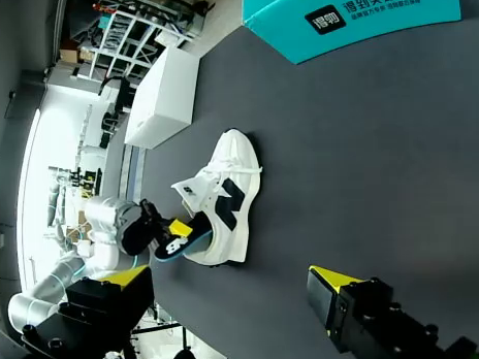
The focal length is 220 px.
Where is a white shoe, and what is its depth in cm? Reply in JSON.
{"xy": [223, 190], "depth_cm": 40.9}
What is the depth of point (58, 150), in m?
3.488
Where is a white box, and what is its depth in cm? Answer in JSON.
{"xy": [161, 111], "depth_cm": 62.1}
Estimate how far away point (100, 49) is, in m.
2.822
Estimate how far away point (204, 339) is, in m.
0.517
